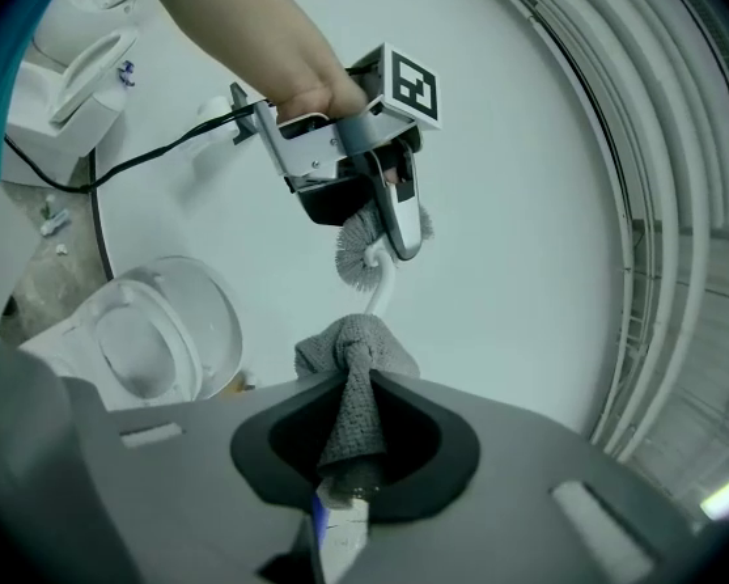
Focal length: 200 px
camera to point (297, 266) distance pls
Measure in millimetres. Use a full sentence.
The depth of point (297, 266) is 588 mm.
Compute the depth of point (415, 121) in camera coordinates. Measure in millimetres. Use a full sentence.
The range from the camera to point (415, 121) is 123 mm.
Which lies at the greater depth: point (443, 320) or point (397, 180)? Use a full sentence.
Measured from the camera, the farther of point (443, 320) and point (397, 180) is point (443, 320).
